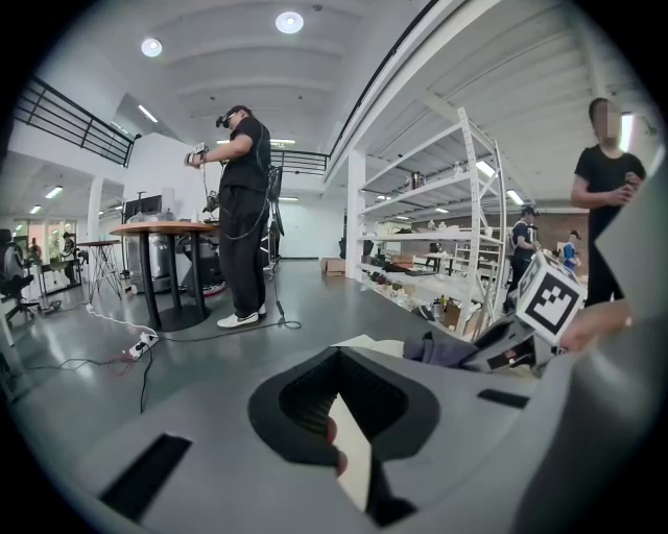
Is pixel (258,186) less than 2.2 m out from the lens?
yes
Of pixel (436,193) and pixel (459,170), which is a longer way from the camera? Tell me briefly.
Checking pixel (436,193) against pixel (459,170), the farther from the camera turns out to be pixel (436,193).
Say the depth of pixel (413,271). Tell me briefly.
Along the camera's viewing axis, pixel (413,271) is 1.65 m out.
